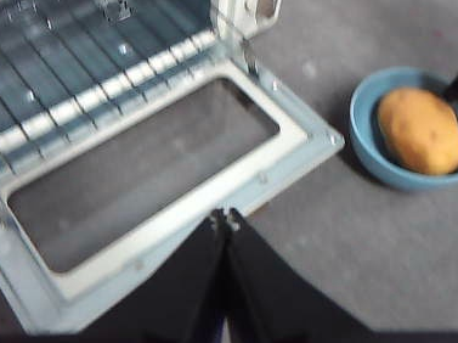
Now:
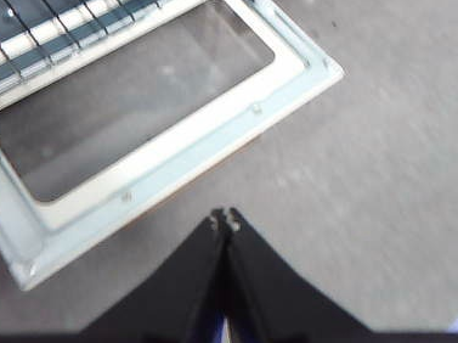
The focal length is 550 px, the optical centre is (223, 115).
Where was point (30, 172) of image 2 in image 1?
[48, 244]
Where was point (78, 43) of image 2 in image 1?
[94, 121]
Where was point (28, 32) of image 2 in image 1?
[47, 112]
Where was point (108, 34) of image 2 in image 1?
[122, 113]
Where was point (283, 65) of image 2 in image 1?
[287, 135]
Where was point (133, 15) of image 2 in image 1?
[144, 94]
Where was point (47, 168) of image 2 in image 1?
[64, 240]
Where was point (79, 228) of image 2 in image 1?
[93, 298]
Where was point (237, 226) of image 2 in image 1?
on the gripper
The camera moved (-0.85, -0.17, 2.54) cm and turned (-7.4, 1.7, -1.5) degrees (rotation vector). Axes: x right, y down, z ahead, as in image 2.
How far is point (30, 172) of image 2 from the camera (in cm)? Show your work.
Same point in image 1: (48, 244)
Lens distortion: small
Corrected for the turn = (48, 244) rotated by (7.4, -1.7, 1.5) degrees = (31, 167)
Disparity in y = 167 - 172 = -5 px, too small to triangulate
Depth ≈ 43.9 cm
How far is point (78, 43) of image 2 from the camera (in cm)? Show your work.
Same point in image 1: (94, 121)
Lens distortion: small
Corrected for the turn = (94, 121) rotated by (7.4, -1.7, 1.5) degrees = (76, 46)
Disparity in y = 46 - 43 = 3 px, too small to triangulate
Depth ≈ 46.6 cm
